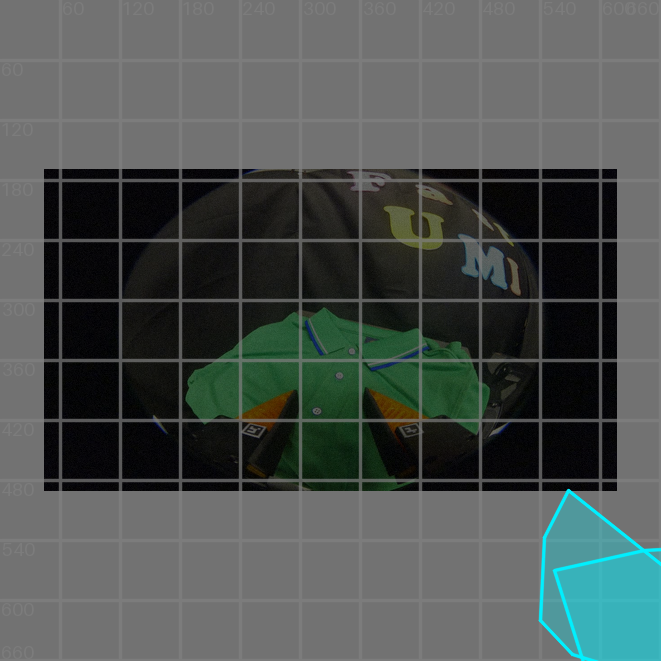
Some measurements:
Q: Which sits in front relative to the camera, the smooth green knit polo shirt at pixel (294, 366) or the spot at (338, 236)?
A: smooth green knit polo shirt at pixel (294, 366)
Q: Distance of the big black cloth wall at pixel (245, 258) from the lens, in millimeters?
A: 427
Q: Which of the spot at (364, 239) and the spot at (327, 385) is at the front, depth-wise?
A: spot at (327, 385)
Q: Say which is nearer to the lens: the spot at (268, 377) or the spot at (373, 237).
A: spot at (268, 377)
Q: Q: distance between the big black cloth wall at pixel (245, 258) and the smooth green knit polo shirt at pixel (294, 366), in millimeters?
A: 564
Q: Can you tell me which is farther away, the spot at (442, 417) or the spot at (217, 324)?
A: spot at (217, 324)
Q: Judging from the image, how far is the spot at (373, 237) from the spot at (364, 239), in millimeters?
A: 51
